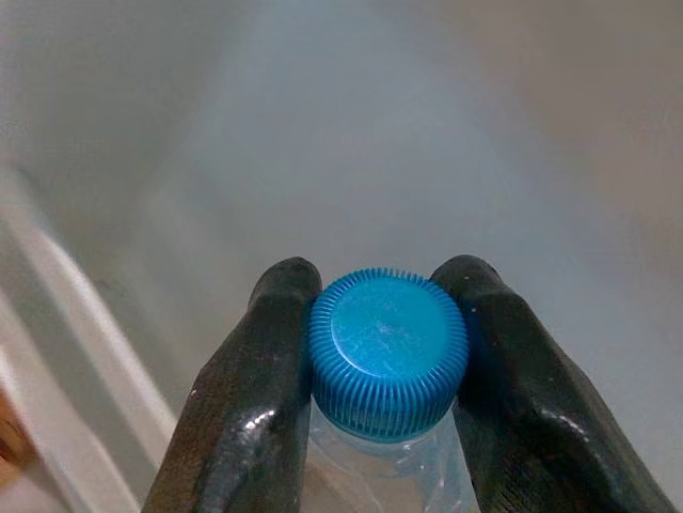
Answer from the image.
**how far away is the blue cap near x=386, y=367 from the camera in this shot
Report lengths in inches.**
roughly 2.7 inches

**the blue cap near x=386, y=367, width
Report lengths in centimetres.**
roughly 2.6 centimetres

